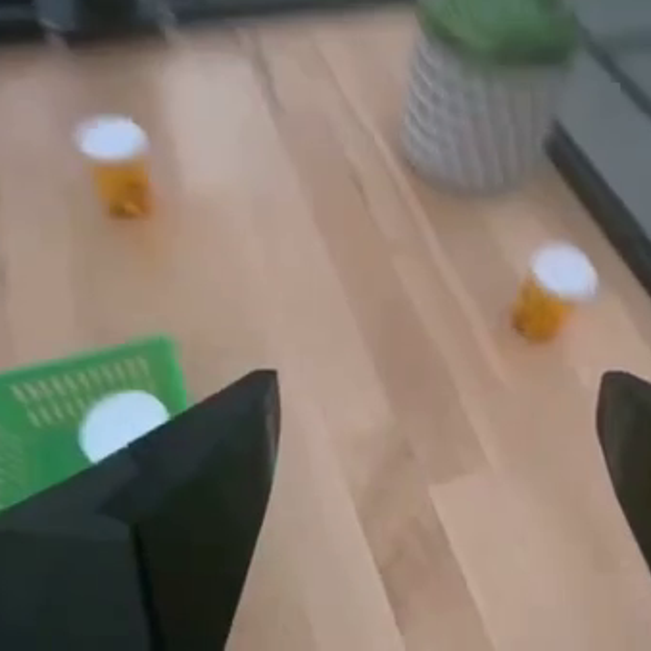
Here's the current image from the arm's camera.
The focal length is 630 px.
Moving sideways at a steady speed, the slatted green plastic basket near (31, 402) would exit the picture quickest by heading which way, right or left?
Left

Suppose a robot drags the white cap near (563, 273) a little to the right. Relative to the image, is that toward the centre or away from the centre?
Away from the centre

